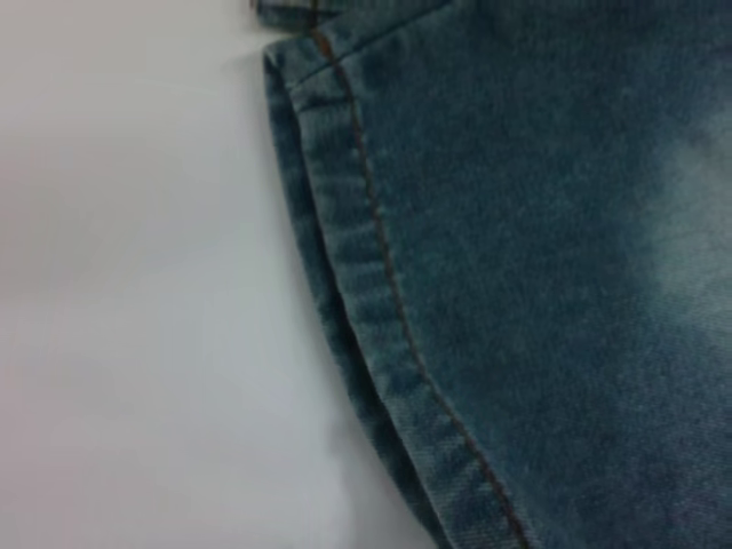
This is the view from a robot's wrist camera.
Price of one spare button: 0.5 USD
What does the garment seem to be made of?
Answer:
Denim fabric
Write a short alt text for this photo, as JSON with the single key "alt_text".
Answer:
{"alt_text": "Close-up of the edge of a blue garment lying on a pale surface"}
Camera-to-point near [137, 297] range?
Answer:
approximately 21.0 cm
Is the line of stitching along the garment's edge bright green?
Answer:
No, the stitching is a brownish-orange colour.
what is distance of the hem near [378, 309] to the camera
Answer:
approximately 20.3 cm
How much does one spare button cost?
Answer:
One spare button costs 0.5 USD.
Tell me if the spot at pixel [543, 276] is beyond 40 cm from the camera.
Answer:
no
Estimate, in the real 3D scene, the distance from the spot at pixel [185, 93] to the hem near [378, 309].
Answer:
approximately 8.6 cm
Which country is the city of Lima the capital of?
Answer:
Lima is the capital of Peru.
